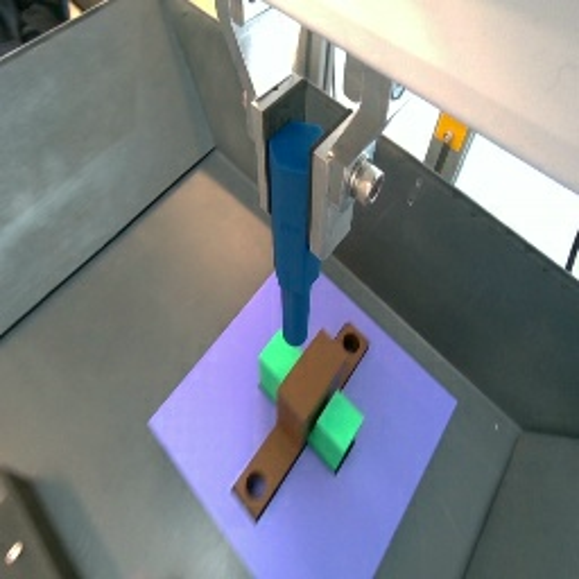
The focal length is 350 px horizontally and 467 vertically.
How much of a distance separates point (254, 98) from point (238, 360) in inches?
11.28

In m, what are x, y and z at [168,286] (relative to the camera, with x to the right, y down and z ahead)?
(-0.158, -0.003, 0.487)

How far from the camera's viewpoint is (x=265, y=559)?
310 mm

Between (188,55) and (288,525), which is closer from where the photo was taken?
(288,525)

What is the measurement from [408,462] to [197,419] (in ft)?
0.697

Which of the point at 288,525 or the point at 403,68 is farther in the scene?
the point at 288,525

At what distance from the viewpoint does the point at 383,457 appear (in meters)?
0.348

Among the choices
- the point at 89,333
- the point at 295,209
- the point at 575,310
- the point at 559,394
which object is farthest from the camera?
the point at 89,333

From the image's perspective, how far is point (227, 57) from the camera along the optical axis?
50.0cm

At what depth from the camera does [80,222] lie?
0.490 meters

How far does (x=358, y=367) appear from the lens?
0.386m

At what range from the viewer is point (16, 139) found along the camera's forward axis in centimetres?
44.8

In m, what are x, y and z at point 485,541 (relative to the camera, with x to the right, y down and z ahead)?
(0.207, 0.194, 0.357)

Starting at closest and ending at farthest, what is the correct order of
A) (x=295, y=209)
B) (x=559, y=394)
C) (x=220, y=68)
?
(x=295, y=209)
(x=559, y=394)
(x=220, y=68)

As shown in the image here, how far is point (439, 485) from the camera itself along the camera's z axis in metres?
0.389

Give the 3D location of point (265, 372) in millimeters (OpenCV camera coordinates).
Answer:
(-17, 60, 341)

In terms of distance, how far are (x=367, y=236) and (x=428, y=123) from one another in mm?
194

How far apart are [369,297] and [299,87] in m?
0.377

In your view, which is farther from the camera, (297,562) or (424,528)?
(424,528)

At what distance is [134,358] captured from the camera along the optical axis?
0.442m

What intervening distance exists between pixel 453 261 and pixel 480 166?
0.153 meters

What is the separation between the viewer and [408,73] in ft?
0.232
